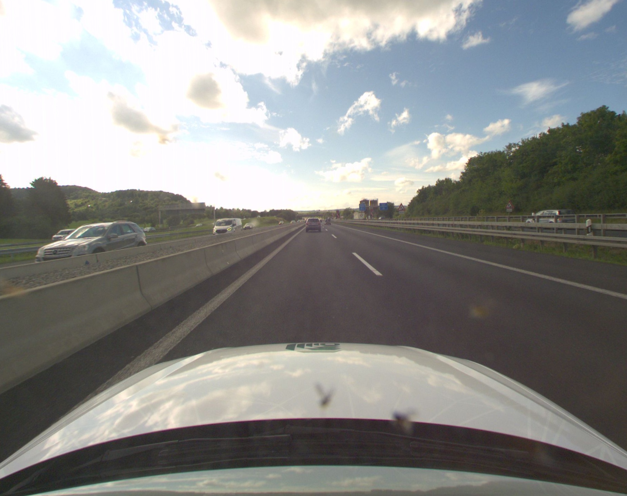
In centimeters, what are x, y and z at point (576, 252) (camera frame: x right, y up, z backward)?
(1110, -14, -1421)

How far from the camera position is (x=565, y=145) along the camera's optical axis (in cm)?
4528

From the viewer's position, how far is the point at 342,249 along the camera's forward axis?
16712 millimetres

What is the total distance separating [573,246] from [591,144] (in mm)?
36324

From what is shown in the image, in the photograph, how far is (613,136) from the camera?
127 ft

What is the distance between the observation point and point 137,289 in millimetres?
5614

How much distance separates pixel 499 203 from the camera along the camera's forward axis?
53.6 m

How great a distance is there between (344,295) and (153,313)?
3496mm

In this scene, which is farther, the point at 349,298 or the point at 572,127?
the point at 572,127

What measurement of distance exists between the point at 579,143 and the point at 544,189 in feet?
22.6

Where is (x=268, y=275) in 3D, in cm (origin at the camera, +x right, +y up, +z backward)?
(-127, -73, -936)

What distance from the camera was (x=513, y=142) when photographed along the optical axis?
59.3 metres

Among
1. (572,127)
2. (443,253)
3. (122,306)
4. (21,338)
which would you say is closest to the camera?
(21,338)

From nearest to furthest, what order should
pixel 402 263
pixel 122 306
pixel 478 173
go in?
pixel 122 306, pixel 402 263, pixel 478 173

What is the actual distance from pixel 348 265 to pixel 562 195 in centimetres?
4178

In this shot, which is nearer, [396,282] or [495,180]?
[396,282]

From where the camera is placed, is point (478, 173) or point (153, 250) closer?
point (153, 250)

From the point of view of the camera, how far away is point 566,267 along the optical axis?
9567mm

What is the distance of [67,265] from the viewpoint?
7.46 meters

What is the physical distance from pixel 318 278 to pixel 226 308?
3181 millimetres

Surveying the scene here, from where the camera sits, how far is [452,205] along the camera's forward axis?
7471 cm

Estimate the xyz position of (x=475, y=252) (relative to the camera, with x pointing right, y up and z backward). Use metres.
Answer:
(6.65, -0.15, -13.80)

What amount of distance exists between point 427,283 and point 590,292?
9.62 ft
